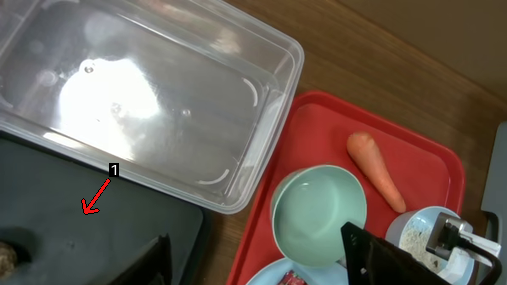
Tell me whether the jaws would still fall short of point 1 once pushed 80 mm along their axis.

Yes

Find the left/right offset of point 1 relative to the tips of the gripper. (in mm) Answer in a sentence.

Centering the tool tip on point 1 calls for a sideways translation of 207 mm to the left.

